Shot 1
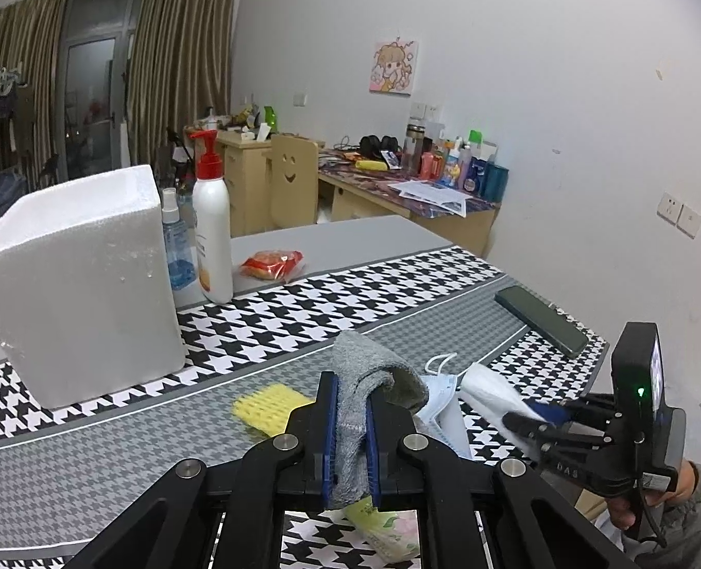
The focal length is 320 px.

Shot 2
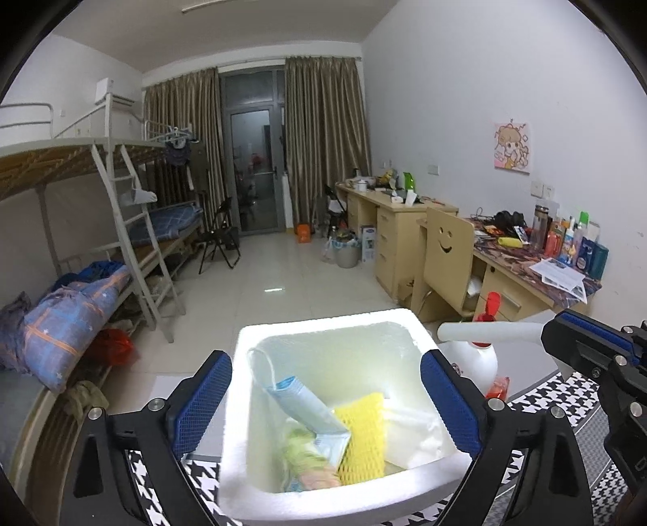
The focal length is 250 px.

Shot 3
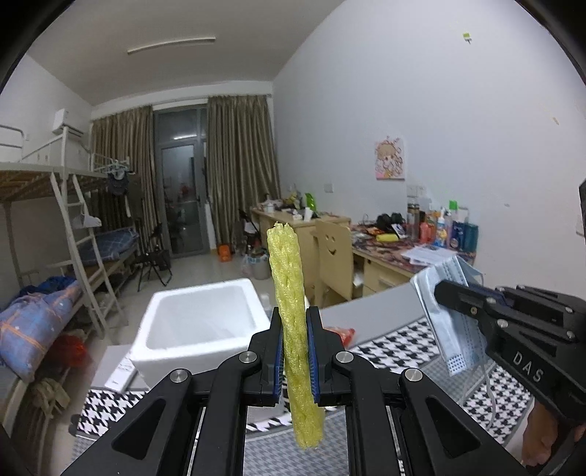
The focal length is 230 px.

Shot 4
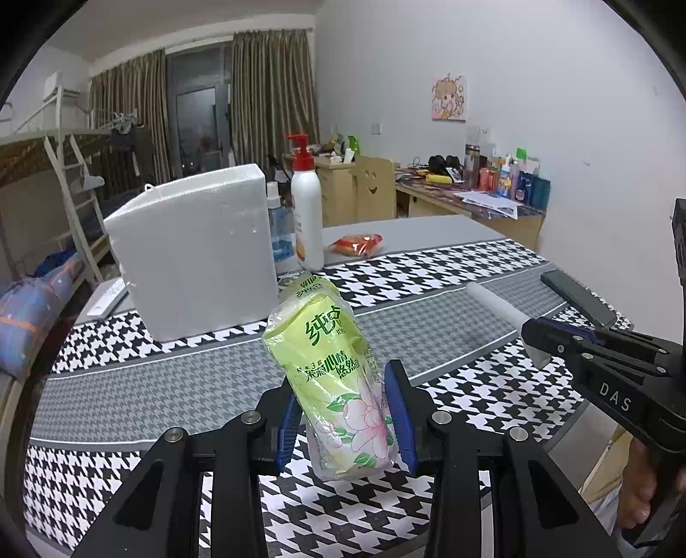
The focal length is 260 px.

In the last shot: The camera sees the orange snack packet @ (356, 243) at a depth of 431 millimetres.
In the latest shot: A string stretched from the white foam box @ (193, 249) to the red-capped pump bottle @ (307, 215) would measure 170 millimetres.
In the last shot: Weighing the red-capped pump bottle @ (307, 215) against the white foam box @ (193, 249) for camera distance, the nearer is the white foam box.
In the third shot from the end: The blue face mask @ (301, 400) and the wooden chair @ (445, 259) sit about 1085 millimetres from each other.
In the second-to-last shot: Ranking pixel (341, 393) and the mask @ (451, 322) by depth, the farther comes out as the mask @ (451, 322).
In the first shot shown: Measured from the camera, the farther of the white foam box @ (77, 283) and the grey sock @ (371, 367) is the white foam box.
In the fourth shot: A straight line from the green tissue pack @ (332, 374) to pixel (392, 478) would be 123 millimetres long.
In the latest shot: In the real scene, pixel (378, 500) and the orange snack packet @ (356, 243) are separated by 370 millimetres, point to point.
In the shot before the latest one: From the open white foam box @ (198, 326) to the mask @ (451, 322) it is 372 millimetres.
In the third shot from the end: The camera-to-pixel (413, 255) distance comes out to 1777 millimetres.
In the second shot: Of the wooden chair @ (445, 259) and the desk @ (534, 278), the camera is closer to the desk.
